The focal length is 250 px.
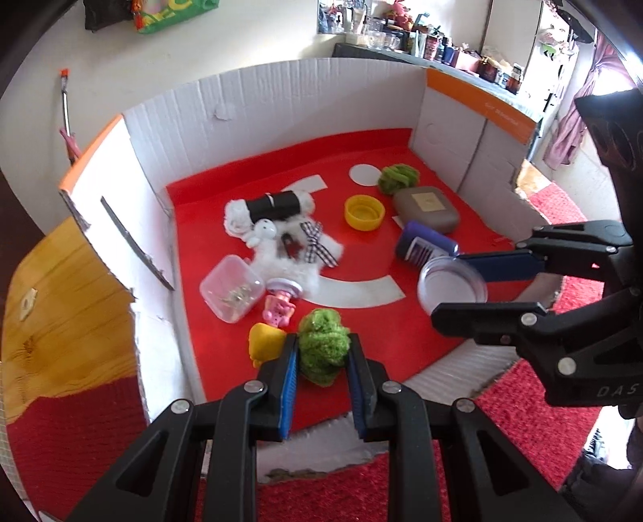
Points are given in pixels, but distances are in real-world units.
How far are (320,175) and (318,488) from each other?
0.241 meters

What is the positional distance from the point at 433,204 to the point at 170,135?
0.701ft

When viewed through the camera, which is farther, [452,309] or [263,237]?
[263,237]

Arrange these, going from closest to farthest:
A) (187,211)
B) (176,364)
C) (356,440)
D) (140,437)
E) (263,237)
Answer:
(140,437), (356,440), (176,364), (263,237), (187,211)

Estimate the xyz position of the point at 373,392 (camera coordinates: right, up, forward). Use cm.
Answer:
(1.7, -3.9, 7.6)

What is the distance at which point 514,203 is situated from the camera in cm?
15.6

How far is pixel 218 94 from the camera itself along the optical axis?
0.135m

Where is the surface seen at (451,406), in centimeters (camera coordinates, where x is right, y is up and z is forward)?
(4.4, -4.4, 6.8)

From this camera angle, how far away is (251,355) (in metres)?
0.118

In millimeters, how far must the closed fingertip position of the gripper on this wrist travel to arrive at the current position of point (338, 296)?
34

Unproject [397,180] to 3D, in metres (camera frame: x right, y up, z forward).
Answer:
(0.063, 0.082, 0.187)

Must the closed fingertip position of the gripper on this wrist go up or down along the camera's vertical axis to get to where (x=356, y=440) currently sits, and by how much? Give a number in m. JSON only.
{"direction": "down", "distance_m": 0.034}

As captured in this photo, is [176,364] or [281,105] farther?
[281,105]

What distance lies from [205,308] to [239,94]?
6.37 inches

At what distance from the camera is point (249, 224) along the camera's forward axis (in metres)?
0.157

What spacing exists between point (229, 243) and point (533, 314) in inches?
7.36

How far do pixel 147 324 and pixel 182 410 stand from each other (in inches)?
2.55

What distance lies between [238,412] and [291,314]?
74 mm

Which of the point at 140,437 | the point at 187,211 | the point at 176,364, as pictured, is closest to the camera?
the point at 140,437

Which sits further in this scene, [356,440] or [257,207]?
[257,207]

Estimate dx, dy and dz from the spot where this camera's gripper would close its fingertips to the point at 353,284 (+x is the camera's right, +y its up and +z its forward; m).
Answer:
(0.020, 0.031, 0.027)

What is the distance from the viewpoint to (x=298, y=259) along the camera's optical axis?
0.152 m

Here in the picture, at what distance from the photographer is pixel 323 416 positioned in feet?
0.365

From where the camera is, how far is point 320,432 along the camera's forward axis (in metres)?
0.103

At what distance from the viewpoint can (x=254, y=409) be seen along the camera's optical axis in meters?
0.071

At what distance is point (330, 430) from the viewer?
0.102 metres

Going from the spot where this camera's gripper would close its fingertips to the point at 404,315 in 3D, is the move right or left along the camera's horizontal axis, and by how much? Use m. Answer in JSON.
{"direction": "right", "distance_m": 0.051}
